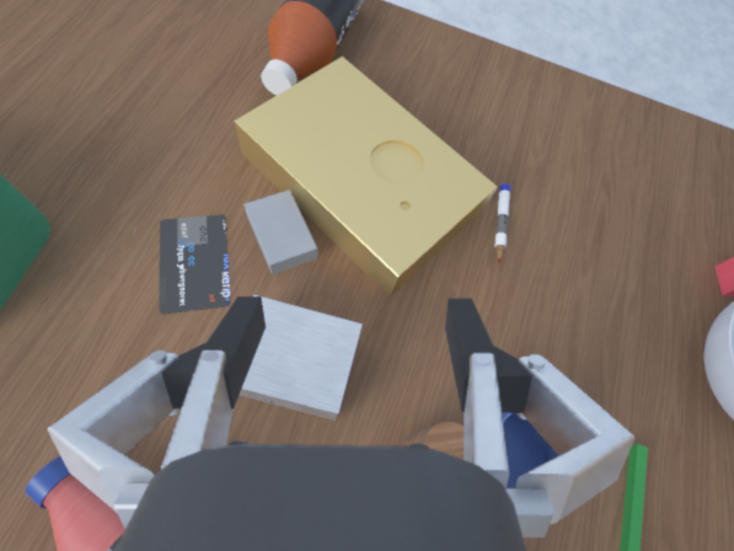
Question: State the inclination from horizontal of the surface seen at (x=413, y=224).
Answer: 0 degrees

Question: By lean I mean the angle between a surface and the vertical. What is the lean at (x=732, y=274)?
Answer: 0 degrees

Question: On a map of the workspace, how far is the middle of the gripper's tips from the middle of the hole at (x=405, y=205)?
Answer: 0.157 m

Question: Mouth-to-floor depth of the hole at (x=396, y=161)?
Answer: 0.003 m

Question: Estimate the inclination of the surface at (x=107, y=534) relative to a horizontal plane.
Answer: 12 degrees

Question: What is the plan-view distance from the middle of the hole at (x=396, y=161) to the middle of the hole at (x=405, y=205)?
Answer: 0.045 m

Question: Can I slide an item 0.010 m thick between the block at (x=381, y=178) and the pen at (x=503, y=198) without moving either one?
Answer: yes

